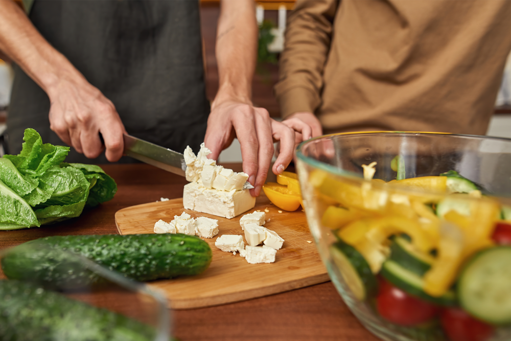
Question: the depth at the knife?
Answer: 62.3cm

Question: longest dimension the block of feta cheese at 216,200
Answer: 9.4cm

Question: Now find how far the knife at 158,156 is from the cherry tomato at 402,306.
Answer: 43.4cm

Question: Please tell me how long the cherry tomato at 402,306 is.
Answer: 3.8cm

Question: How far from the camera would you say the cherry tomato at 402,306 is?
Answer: 27.6cm

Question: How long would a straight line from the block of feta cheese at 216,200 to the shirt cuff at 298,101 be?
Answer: 37.2cm

